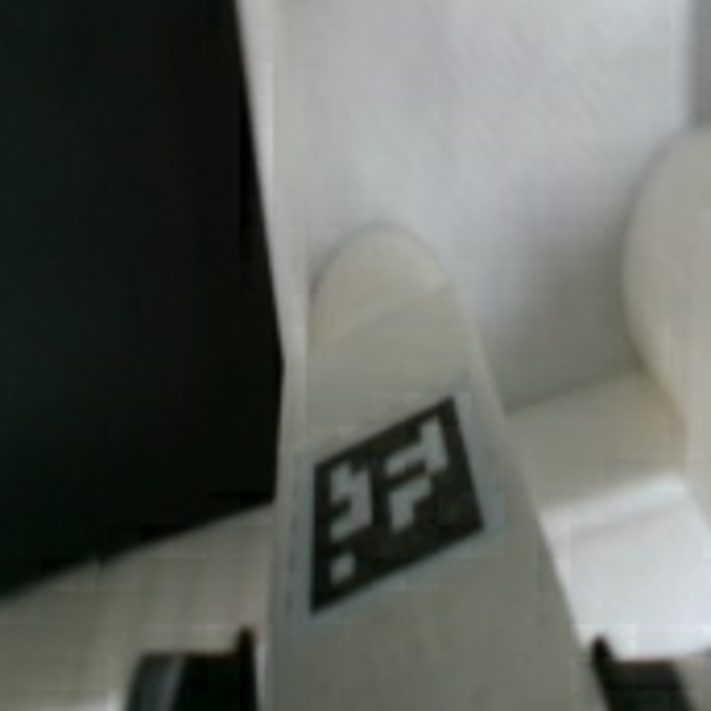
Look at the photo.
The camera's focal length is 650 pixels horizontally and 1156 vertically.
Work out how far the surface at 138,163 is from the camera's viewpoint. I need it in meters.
Approximately 0.13 m

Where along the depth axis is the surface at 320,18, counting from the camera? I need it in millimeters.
Approximately 126 mm

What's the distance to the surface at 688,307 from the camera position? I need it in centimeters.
Approximately 11 cm

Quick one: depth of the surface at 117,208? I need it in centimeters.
Approximately 13 cm

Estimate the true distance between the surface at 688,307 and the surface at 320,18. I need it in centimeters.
Approximately 7 cm

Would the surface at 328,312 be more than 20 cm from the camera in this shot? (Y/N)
N

